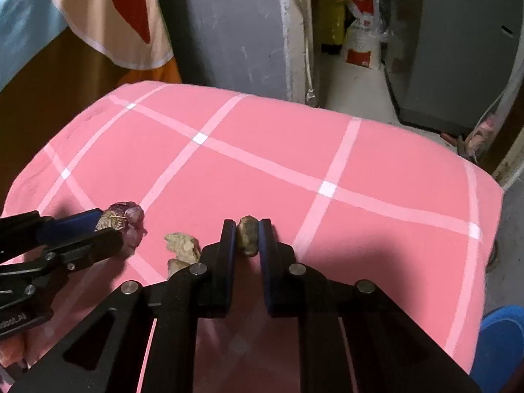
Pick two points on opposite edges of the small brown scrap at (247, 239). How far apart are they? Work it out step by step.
True span ≈ 2.3 cm
Edges: (247, 257), (248, 215)
Span in pixels = √((248 - 247)² + (257 - 215)²) = 42 px
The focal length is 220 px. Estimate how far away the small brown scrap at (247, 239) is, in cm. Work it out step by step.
Depth = focal length · true span / span in pixels = 220 · 2.3 / 42 = 12.0 cm
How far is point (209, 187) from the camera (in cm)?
14.9
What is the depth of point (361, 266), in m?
0.097
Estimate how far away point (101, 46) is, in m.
0.266
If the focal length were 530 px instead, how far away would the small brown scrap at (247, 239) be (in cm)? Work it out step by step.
Depth = focal length · true span / span in pixels = 530 · 2.3 / 42 = 29.0 cm
